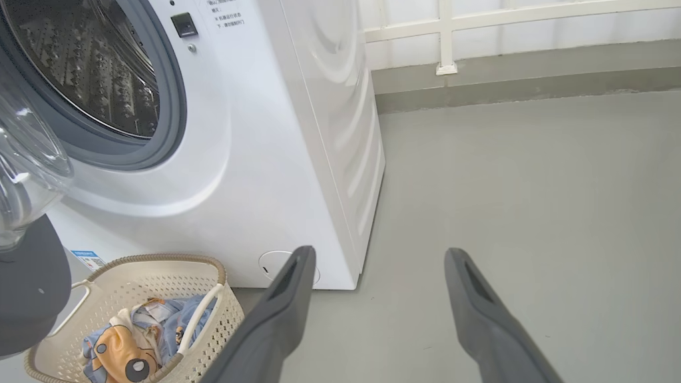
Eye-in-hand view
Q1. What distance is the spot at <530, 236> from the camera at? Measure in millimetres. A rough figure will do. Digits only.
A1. 571

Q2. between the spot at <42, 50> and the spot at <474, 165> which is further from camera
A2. spot at <474, 165>

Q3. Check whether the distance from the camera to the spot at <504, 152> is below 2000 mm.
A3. yes

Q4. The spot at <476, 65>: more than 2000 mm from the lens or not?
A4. no

